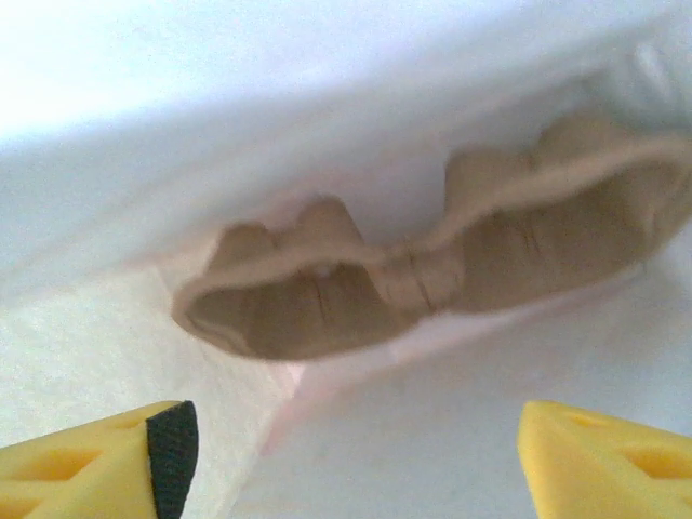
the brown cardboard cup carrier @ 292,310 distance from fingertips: 0.14 m
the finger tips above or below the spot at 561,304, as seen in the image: below
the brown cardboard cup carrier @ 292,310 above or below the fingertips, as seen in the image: above
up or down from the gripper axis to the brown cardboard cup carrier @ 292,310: down
